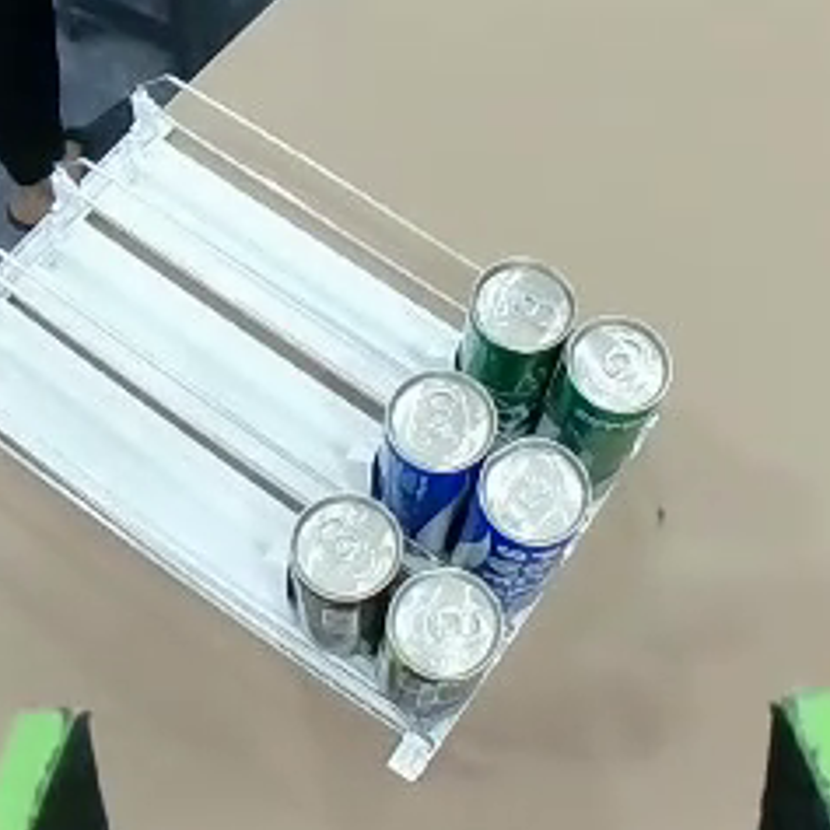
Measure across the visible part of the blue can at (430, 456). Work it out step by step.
Physical span ≈ 4.5 cm
Endpoints: (383, 437), (474, 474)
Span in the image = √((474 - 383)² + (474 - 437)²) = 98 px
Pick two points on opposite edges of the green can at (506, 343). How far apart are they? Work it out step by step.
Physical span ≈ 4.5 cm
Endpoints: (467, 329), (556, 361)
Span in the image = √((556 - 467)² + (361 - 329)²) = 95 px
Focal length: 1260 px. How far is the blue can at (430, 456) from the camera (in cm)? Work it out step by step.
Distance from the camera = focal length × physical span / span in the image = 1260 × 4.5 / 98 = 57.9 cm
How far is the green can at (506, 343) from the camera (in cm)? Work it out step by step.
Distance from the camera = focal length × physical span / span in the image = 1260 × 4.5 / 95 = 59.7 cm
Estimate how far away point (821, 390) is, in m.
0.765
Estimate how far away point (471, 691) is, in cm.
64.1
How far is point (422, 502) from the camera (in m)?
0.599
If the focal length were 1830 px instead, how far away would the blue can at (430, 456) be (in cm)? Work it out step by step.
Distance from the camera = focal length × physical span / span in the image = 1830 × 4.5 / 98 = 84.0 cm
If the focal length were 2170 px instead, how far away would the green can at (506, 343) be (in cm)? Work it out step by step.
Distance from the camera = focal length × physical span / span in the image = 2170 × 4.5 / 95 = 102.8 cm
